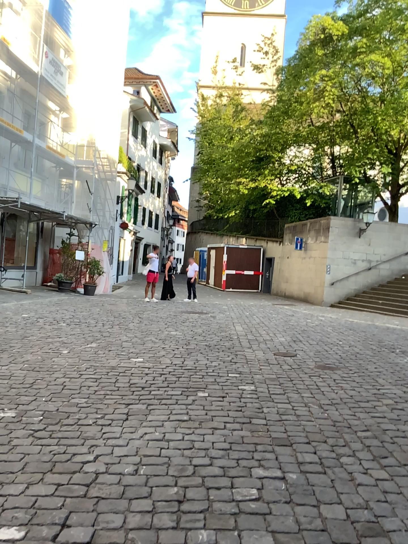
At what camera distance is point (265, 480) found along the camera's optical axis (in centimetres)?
267

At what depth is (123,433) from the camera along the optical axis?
3279 mm

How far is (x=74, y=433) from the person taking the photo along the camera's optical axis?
3.24 metres

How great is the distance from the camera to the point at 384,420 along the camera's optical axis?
12.6 ft

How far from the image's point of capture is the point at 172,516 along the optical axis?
88.5 inches

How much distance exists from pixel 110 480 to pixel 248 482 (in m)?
0.80

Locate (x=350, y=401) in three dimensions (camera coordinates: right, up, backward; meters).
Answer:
(1.41, -1.30, -4.34)

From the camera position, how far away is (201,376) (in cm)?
497

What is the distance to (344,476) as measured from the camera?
9.14 feet

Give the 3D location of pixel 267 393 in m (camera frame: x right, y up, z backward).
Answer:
(0.64, -1.26, -4.47)

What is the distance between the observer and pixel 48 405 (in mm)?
3822

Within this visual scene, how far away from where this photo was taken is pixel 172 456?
2.92 m

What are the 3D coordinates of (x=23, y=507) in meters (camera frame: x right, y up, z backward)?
(-0.91, -1.22, -2.28)

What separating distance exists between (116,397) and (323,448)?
1.89m
